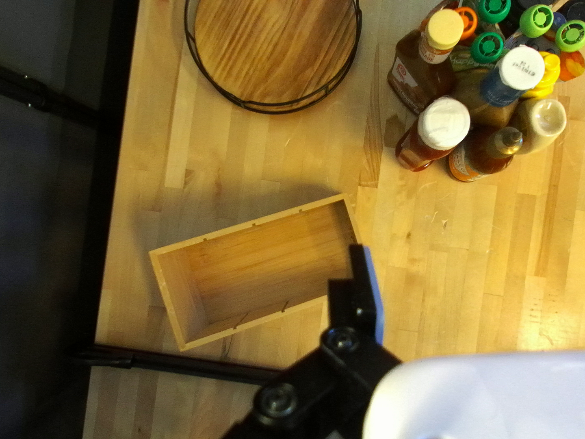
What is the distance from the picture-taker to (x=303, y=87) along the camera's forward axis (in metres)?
0.600

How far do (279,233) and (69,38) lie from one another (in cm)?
50.8

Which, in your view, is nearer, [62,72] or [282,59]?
[282,59]

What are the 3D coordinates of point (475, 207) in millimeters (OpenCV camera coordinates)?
(263, -18, 598)

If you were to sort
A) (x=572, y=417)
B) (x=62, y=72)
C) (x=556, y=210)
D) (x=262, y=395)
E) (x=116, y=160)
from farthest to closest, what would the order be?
(x=62, y=72) > (x=116, y=160) > (x=556, y=210) > (x=262, y=395) > (x=572, y=417)

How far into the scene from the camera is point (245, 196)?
24.71 inches

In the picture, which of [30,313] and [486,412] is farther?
[30,313]

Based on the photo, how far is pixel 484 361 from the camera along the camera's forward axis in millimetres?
77

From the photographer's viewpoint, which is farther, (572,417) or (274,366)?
(274,366)

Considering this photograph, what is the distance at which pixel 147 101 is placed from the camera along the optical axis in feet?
2.108

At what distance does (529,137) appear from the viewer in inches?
18.85

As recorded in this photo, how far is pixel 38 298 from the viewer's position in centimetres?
72.7

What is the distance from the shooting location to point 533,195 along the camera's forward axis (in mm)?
592

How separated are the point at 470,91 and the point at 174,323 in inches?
17.10

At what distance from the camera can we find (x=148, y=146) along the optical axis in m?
0.641

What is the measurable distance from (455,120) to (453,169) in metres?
0.119

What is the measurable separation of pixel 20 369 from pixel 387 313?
1.933 ft

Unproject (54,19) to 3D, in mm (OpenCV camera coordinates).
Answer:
(-385, -324, 719)

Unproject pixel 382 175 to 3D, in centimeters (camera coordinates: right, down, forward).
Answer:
(13.1, -6.3, 61.1)

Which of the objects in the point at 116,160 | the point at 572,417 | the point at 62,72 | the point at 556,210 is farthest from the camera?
the point at 62,72

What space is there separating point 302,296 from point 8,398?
1.629ft

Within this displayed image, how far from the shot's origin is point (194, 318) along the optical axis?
1.853 feet

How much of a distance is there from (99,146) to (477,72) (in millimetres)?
683
